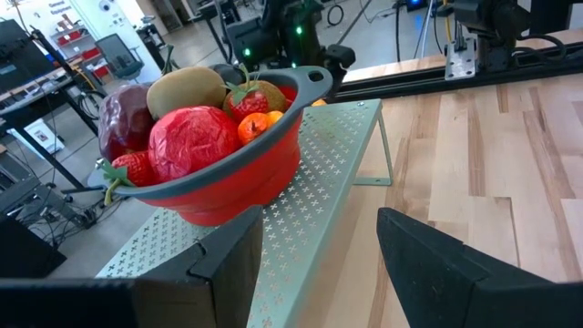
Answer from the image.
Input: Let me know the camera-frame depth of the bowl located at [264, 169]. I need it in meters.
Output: about 0.235 meters
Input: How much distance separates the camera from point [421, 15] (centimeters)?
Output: about 340.9 centimeters
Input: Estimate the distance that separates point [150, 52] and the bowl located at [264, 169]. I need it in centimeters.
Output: about 536.0 centimeters
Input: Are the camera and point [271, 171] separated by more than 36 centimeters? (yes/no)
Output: no
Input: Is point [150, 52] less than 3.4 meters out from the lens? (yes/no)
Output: no
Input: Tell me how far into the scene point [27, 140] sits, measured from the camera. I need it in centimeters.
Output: about 256.5 centimeters
